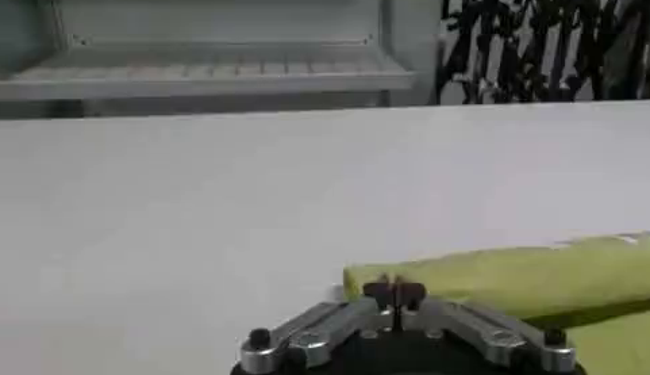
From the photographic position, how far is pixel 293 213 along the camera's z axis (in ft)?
1.209

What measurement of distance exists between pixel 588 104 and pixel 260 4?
942mm

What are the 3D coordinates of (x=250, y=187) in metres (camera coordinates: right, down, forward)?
(-0.066, 0.000, 0.410)

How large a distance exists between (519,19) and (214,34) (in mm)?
825

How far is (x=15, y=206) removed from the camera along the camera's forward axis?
386 mm

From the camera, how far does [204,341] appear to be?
0.250 metres

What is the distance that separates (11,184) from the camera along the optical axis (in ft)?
1.375

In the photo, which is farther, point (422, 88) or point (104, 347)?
point (422, 88)

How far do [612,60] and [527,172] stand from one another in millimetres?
1300

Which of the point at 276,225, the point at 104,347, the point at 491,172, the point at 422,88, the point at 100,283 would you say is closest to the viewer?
the point at 104,347

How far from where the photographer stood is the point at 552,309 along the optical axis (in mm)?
249

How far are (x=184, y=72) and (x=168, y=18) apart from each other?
317 millimetres

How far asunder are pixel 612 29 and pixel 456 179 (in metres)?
1.304

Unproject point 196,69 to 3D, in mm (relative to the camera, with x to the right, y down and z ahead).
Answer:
(-295, -274, 1063)

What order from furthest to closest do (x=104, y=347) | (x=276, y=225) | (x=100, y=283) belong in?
(x=276, y=225), (x=100, y=283), (x=104, y=347)

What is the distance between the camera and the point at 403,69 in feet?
3.475

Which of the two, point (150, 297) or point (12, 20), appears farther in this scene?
point (12, 20)

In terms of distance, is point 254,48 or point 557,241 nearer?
point 557,241

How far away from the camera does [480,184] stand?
0.411 metres

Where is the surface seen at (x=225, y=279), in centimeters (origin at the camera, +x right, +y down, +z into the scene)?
(-6.4, 5.9, 29.7)

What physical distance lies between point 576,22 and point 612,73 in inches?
12.70

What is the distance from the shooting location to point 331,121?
1.833 ft

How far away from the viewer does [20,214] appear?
1.222ft
